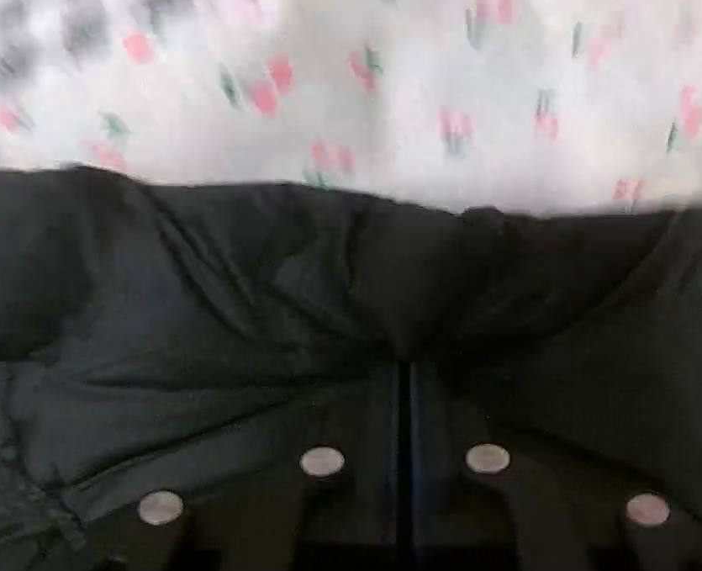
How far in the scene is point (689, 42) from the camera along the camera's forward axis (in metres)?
0.164

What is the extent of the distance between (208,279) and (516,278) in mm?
80

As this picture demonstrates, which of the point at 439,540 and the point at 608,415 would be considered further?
the point at 608,415

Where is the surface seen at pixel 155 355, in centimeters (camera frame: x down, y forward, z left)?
(1.9, 12.9, 5.1)

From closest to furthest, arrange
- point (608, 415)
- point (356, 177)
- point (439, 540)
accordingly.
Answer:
point (439, 540) → point (608, 415) → point (356, 177)

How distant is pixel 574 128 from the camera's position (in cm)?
15.3

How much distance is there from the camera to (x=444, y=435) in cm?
8.9

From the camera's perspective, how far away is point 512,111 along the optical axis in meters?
0.155

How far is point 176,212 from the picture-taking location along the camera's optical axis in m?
0.144

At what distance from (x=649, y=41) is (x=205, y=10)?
0.171 m

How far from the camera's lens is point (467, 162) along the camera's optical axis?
15.1 centimetres

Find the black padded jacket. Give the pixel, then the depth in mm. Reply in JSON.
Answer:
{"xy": [171, 333], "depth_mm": 131}

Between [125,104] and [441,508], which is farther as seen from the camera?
[125,104]

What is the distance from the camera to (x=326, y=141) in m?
0.152

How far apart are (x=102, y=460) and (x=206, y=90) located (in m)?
0.113

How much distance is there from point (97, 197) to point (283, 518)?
119 mm

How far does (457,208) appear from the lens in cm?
14.7

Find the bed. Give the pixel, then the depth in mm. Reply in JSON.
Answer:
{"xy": [508, 55], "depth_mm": 159}

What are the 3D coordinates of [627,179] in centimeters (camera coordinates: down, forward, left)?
(-3.3, 14.6, -8.8)
